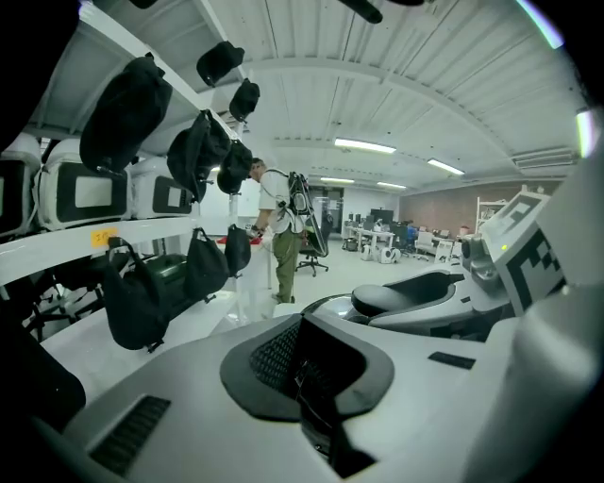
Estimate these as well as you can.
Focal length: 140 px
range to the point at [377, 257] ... 11 feet.
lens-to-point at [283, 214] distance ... 4 feet.
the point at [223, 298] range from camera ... 2 feet.
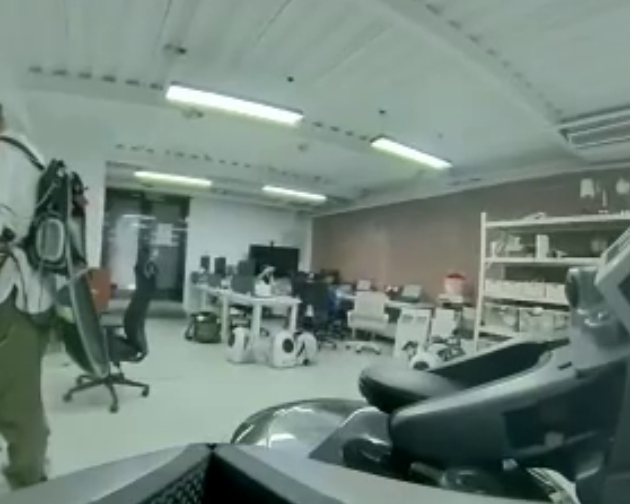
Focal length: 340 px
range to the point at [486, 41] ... 8 feet.
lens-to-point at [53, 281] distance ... 3 feet.
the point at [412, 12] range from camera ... 7 feet.
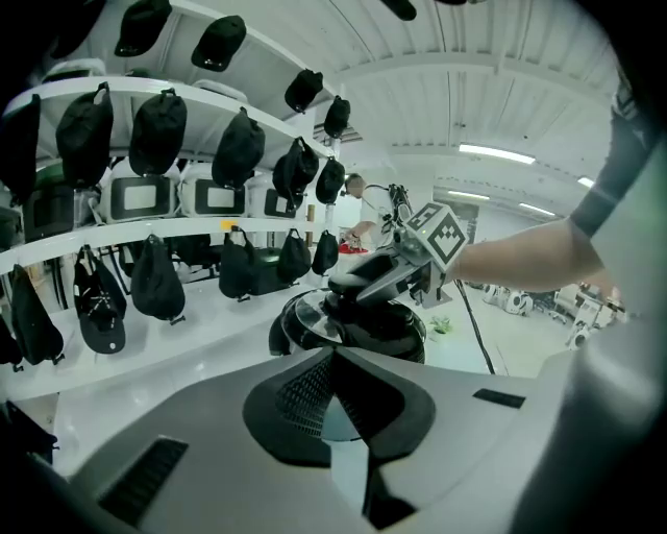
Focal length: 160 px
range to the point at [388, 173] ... 13 feet.
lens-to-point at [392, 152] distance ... 9 feet.
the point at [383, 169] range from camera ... 13 feet.
